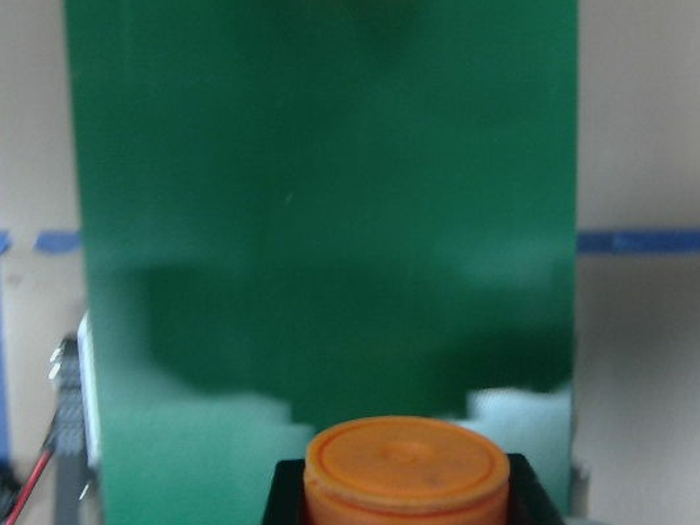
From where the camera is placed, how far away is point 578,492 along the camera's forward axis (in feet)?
0.642

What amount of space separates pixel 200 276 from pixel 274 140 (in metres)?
0.046

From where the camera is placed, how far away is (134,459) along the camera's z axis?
0.624 feet

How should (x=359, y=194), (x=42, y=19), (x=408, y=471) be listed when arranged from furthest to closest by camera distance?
(x=42, y=19) → (x=359, y=194) → (x=408, y=471)

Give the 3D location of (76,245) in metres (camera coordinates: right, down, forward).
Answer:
(-0.115, -0.007, 0.257)

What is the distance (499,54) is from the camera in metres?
0.174

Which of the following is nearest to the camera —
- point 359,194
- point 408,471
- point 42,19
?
point 408,471

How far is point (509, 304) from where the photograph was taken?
0.599 feet

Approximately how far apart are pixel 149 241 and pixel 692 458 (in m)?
0.246

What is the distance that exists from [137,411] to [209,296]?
4.3cm

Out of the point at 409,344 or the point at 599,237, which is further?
the point at 599,237

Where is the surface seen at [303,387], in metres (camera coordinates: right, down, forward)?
(-0.014, 0.038, 0.186)

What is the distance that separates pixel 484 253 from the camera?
0.593 feet

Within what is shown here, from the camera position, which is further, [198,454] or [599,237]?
[599,237]

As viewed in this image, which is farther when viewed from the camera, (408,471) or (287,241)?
(287,241)

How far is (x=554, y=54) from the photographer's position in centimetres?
17.4

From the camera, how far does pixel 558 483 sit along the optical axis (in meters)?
0.188

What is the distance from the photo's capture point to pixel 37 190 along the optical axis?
255 mm

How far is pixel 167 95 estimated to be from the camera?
17.7cm

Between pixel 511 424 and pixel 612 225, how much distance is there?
11.3 cm

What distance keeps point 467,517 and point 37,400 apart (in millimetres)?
213

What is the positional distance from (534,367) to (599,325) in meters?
0.091

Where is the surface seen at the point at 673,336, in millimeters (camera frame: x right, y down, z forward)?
(139, 32, 261)
